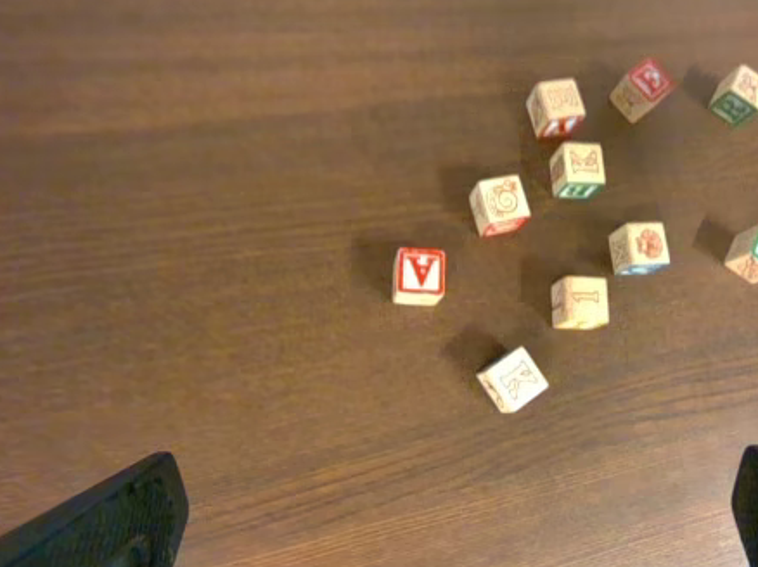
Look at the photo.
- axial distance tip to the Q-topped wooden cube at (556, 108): 0.35 m
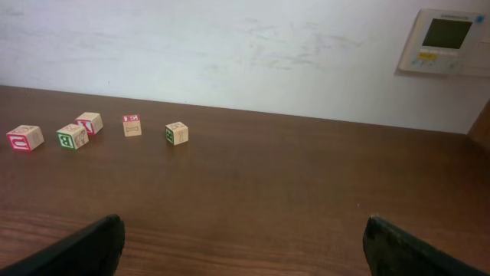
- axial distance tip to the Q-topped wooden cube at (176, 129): 0.34 m
